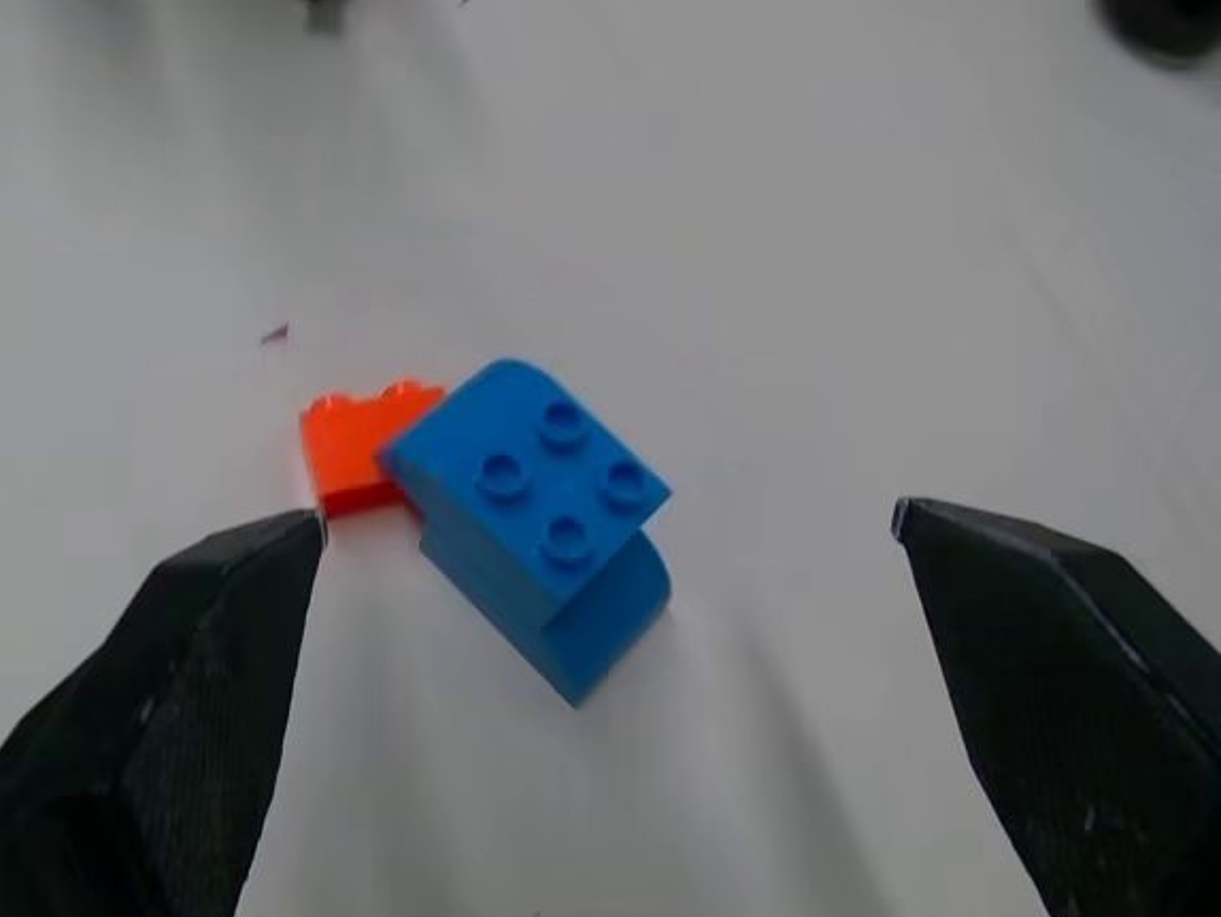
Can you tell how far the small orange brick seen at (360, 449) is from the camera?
Approximately 17.8 cm.
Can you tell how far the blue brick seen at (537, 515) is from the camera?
Approximately 15.1 cm.
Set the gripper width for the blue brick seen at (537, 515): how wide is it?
Close to 6.4 cm.
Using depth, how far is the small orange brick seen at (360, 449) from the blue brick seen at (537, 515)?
Best guess: 4.7 cm.
